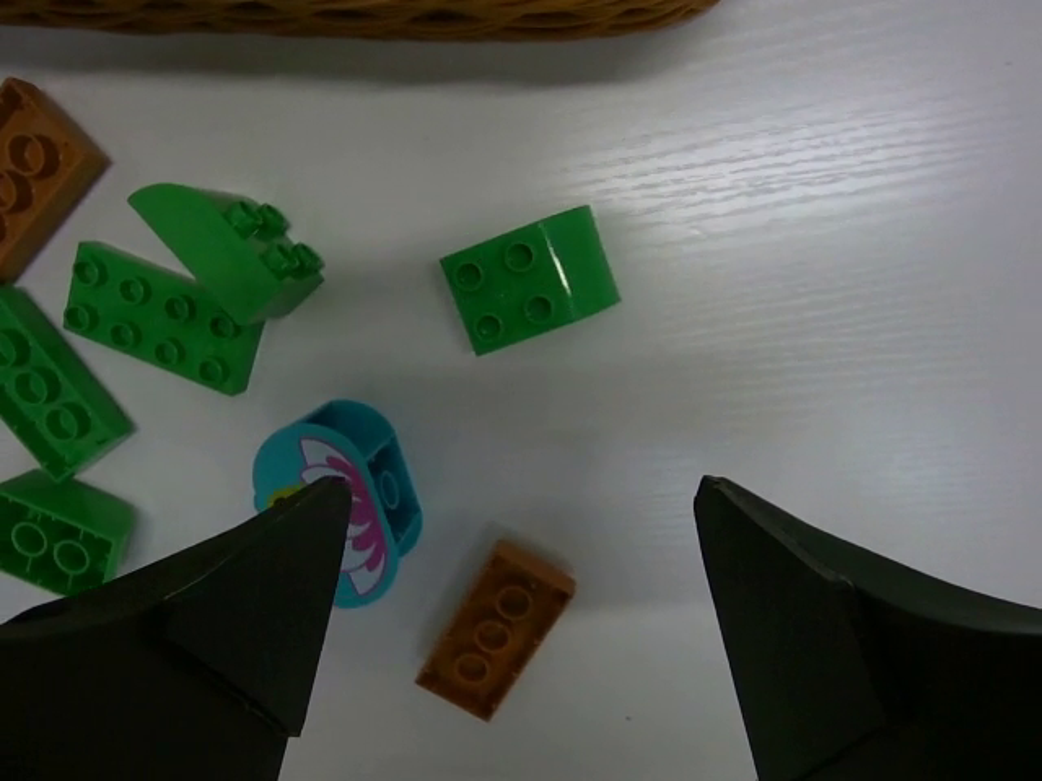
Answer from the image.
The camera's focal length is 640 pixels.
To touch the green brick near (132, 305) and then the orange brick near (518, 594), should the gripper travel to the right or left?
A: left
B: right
B

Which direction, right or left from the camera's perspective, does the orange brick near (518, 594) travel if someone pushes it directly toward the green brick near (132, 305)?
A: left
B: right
A

